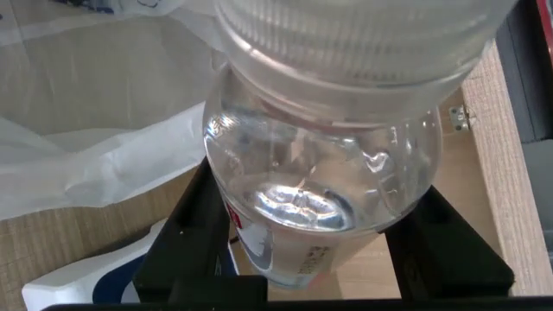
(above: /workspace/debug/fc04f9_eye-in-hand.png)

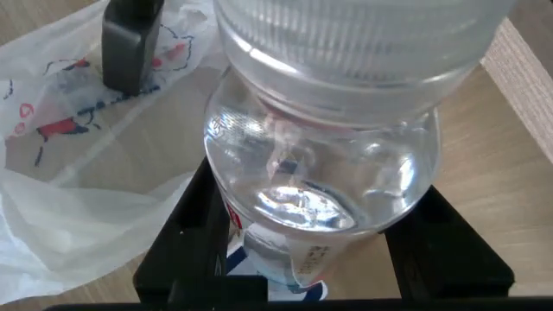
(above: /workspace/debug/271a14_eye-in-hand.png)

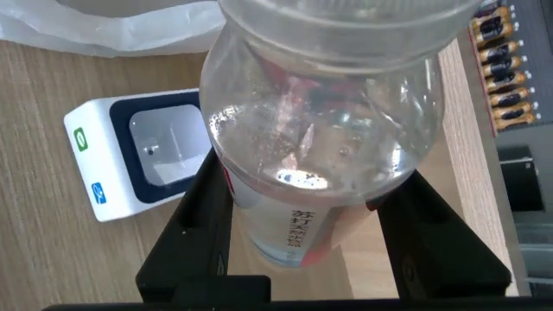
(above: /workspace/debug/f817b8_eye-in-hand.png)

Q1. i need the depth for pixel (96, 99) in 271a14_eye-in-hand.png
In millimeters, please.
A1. 289 mm.

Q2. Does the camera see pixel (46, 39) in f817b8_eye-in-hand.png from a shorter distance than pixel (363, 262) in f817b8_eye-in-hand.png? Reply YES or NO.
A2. YES.

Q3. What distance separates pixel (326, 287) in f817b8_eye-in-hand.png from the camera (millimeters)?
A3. 482 mm.

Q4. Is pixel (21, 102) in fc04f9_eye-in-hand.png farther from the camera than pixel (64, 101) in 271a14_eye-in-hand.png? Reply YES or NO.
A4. NO.

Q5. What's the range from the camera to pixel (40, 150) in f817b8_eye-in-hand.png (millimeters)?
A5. 224 mm.

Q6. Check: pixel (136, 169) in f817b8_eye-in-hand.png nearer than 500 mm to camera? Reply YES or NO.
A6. YES.

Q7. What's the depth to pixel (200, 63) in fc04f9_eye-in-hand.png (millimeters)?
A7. 306 mm.

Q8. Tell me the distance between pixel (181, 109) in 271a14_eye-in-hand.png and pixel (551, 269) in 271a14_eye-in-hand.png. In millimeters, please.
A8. 467 mm.

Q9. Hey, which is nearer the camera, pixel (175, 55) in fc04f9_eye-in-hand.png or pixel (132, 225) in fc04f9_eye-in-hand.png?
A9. Pixel (132, 225) in fc04f9_eye-in-hand.png.

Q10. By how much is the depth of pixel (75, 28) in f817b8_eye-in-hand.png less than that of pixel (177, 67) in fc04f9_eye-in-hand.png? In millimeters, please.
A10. 84 mm.

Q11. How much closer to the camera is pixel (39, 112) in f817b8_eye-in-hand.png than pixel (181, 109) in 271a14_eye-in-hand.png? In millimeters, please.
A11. 100 mm.

